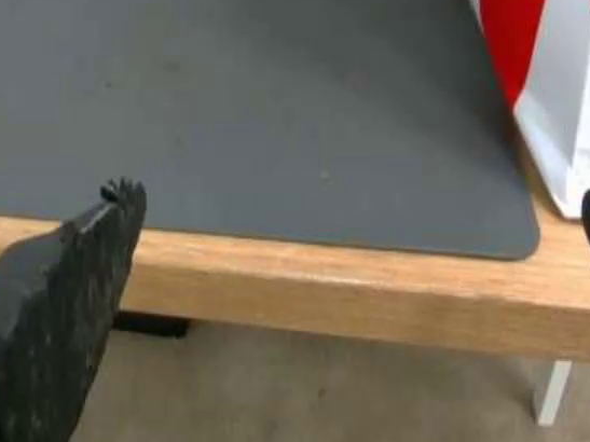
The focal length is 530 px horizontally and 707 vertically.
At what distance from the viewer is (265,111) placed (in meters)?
0.315

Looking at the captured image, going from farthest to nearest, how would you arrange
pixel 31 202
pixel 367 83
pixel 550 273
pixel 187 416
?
pixel 187 416, pixel 367 83, pixel 31 202, pixel 550 273

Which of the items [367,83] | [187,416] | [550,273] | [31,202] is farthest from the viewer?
[187,416]

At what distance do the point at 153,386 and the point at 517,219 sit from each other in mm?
1094

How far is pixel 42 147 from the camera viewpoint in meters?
0.302

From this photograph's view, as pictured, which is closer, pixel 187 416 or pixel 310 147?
pixel 310 147

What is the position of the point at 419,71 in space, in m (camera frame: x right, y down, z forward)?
(0.081, -0.073, 0.339)

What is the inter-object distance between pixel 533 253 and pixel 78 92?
0.910 feet

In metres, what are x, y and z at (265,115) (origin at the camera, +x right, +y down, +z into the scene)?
(-0.017, -0.047, 0.312)

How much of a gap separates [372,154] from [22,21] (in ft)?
0.980

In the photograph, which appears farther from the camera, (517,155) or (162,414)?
(162,414)

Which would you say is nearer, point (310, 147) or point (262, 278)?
point (262, 278)

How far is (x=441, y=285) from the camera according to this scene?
231mm

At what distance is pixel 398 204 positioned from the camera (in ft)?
0.847

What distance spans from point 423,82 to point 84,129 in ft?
0.676

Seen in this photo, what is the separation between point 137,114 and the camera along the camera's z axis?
317mm

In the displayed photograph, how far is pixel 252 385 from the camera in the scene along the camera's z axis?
3.937ft

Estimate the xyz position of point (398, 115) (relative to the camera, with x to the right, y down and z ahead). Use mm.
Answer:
(61, -46, 306)

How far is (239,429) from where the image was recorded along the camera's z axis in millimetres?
1139

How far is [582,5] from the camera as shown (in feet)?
0.666

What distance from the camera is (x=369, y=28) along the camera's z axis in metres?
0.383

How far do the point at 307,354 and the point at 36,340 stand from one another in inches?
46.57

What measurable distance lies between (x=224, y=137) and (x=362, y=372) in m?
0.976
